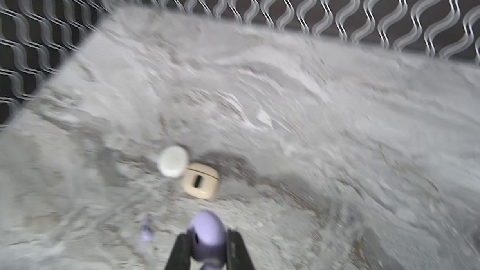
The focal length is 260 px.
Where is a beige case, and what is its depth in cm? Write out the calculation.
Location: (199, 182)
Edge pixels: (184, 175), (218, 186)
Apparent size = √((218 - 184)² + (186 - 175)²) = 36 px
Real size ≈ 5.4 cm
Distance = focal length × real size / apparent size = 260 × 5.4 / 36 = 39.0 cm
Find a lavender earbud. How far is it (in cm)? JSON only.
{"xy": [207, 232], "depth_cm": 9.3}
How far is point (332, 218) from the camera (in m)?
0.362
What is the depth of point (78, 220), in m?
0.396
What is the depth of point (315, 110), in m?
0.467
